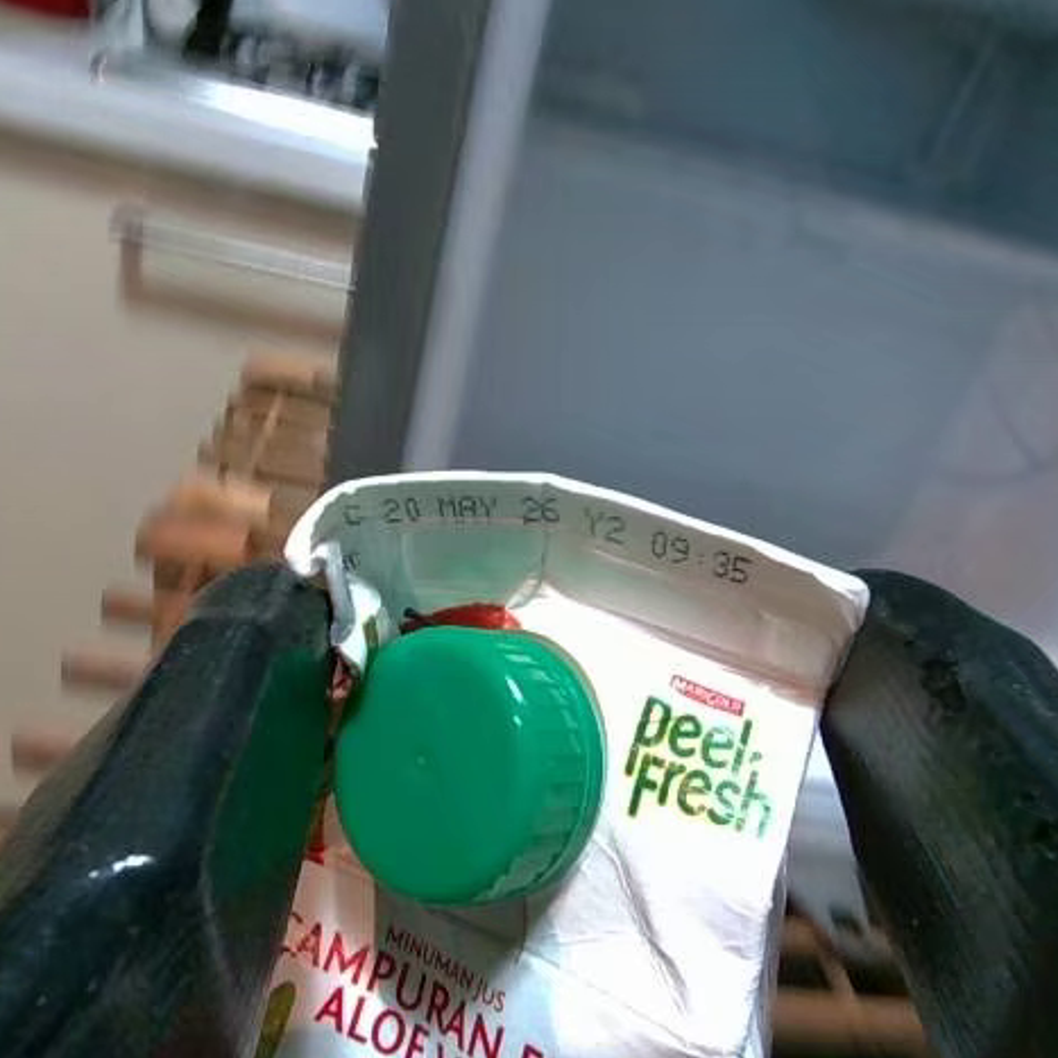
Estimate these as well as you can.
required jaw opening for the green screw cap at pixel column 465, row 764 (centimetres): 2.6
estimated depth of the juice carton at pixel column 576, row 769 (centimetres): 8.5
